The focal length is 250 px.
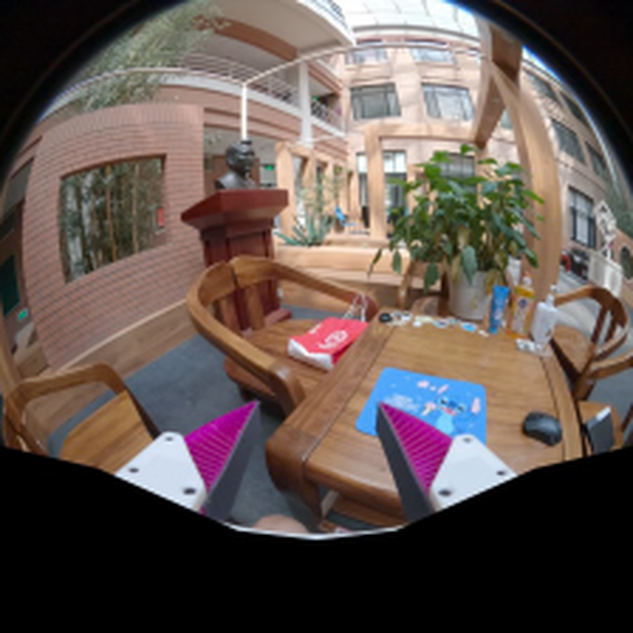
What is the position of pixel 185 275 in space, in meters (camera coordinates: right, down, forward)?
(-1.155, -0.353, 1.932)

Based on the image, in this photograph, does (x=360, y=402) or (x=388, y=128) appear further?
(x=388, y=128)

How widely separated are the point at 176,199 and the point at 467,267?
215.8 cm

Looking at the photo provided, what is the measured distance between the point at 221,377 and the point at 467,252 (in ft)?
5.062

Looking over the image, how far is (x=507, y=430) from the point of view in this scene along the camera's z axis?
1.088ft

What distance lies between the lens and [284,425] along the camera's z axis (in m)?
0.437

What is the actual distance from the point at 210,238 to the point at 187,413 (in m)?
1.164

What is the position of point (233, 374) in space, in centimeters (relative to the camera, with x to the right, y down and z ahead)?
(-33.2, 23.3, 92.5)

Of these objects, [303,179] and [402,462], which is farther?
[303,179]

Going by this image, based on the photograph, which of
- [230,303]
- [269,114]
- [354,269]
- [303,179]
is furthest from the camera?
[303,179]

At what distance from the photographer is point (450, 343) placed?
651 mm

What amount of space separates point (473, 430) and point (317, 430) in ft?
0.989

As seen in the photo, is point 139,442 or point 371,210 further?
point 371,210

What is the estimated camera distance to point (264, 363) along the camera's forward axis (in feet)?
2.115

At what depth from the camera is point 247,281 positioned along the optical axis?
1142mm

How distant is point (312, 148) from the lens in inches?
211.91

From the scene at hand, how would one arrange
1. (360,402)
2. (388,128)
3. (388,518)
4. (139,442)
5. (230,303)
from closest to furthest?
(360,402) < (139,442) < (388,518) < (230,303) < (388,128)

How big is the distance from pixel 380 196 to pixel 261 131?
2994 mm

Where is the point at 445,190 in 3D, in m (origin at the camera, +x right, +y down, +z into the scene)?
(0.597, -0.582, 0.928)

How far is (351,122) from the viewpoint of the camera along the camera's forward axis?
238.23 inches

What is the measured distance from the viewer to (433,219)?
3.364 ft

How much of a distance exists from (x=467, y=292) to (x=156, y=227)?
7.298 ft

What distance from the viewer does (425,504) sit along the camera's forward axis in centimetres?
6.1
